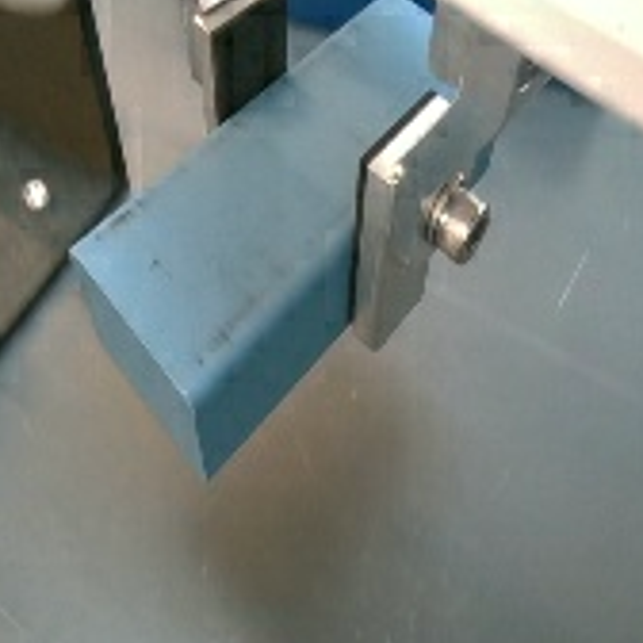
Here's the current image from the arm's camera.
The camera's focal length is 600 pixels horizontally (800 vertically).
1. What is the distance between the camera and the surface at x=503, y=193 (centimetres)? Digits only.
27.0
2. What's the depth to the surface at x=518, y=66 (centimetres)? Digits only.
9.4
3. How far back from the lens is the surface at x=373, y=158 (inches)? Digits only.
4.1
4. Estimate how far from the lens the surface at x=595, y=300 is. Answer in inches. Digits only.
9.6
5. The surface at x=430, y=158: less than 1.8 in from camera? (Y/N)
N
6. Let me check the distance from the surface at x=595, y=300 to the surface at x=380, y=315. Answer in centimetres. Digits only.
15.2
